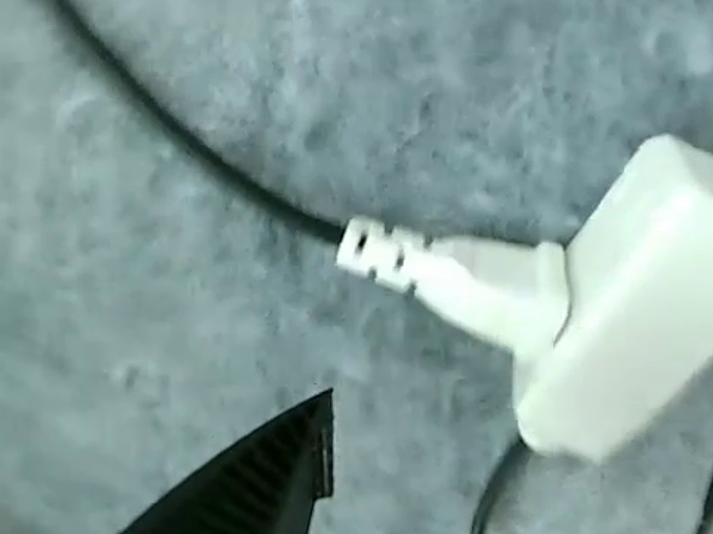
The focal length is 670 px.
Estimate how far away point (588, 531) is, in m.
0.153
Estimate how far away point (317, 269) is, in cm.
12.4
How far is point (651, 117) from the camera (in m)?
0.114
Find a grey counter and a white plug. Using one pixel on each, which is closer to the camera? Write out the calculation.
Grey counter: pixel (113, 227), depth ≈ 12.1 cm
White plug: pixel (661, 308), depth ≈ 9.5 cm
Depths: 9.5 < 12.1
Closer: white plug
